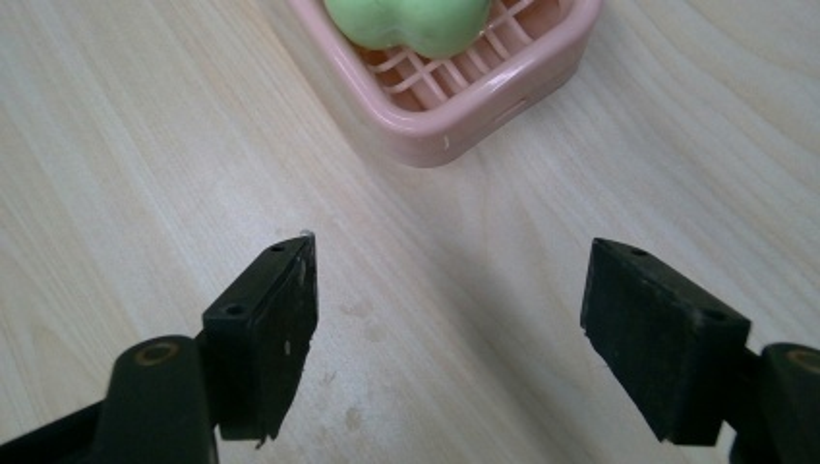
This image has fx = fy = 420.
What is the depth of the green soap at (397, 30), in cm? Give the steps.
Actual size ≈ 4.3 cm
Opposite edges: (341, 30), (482, 30)
Apparent size = 482 - 341 = 141 px
Depth = focal length · actual size / apparent size = 420 · 4.3 / 141 = 12.8 cm
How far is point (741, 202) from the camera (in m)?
0.147
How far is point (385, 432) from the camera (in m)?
0.155
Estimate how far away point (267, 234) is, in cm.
16.6
